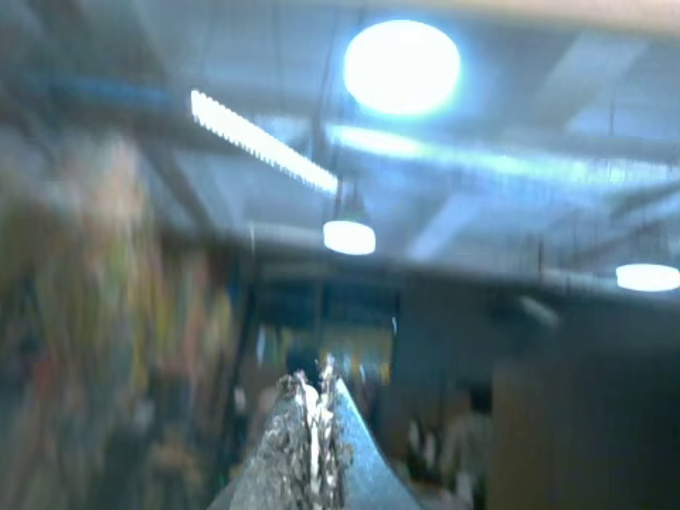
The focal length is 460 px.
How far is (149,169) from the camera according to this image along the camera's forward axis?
8.568ft

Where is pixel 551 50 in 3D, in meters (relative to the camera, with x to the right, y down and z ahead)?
(0.907, -0.881, 2.034)

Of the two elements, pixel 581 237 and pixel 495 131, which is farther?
pixel 581 237

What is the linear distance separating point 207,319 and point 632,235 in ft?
8.791

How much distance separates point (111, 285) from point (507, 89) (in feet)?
6.942

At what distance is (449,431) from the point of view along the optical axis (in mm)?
2901

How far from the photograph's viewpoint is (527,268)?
10.785ft

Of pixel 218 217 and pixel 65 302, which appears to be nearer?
pixel 65 302

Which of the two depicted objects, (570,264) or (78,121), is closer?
(78,121)

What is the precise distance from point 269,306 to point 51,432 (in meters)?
1.810

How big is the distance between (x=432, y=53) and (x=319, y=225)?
4.910ft

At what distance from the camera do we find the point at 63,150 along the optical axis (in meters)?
2.039

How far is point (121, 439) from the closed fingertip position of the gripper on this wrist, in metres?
2.399

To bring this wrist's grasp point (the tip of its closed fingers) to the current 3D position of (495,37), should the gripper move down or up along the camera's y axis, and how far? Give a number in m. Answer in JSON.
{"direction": "up", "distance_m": 0.972}

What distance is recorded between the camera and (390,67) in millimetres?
2064

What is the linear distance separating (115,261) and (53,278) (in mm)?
422

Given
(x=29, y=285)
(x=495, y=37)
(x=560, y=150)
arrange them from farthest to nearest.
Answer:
(x=560, y=150) > (x=495, y=37) > (x=29, y=285)

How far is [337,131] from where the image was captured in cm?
258.6

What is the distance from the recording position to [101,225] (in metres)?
2.110

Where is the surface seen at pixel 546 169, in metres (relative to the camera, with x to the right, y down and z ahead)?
(1.119, -0.468, 2.590)

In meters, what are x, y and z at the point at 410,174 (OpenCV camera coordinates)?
(0.413, -0.479, 2.790)

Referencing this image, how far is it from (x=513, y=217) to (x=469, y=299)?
729 millimetres

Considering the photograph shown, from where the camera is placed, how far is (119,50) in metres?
2.186

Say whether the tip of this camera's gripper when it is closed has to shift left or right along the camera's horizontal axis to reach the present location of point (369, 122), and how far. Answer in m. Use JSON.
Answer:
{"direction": "right", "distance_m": 0.161}

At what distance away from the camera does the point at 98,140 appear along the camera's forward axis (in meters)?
2.234

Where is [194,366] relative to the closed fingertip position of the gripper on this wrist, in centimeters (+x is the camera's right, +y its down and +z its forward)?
(-91.4, 67.1, 275.3)

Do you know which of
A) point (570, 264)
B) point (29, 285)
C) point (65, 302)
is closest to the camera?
point (29, 285)
